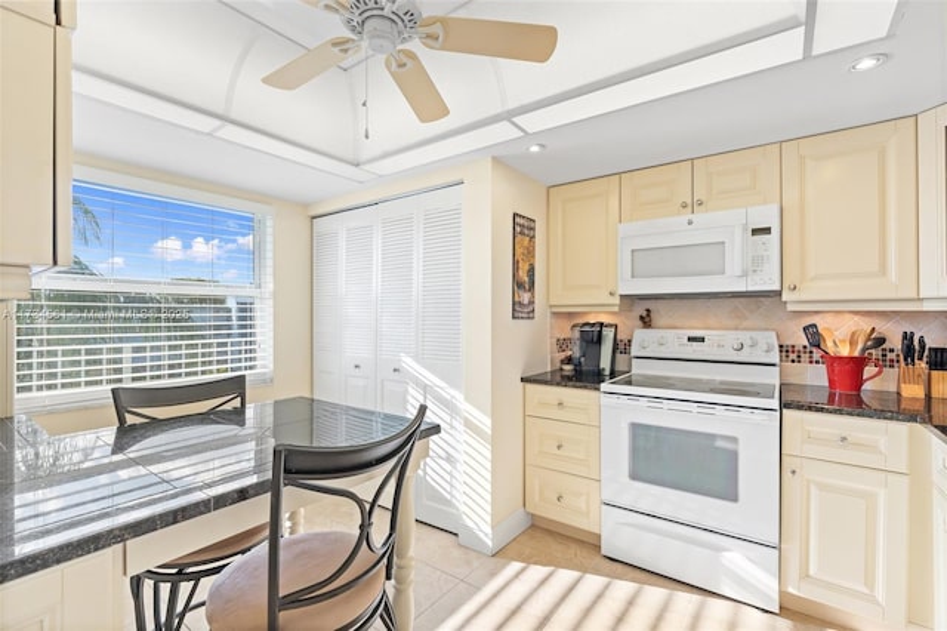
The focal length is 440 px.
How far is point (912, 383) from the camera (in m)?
2.04
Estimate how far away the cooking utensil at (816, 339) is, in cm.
226.2
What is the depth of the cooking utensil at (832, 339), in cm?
226.6
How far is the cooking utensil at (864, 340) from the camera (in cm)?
214.8
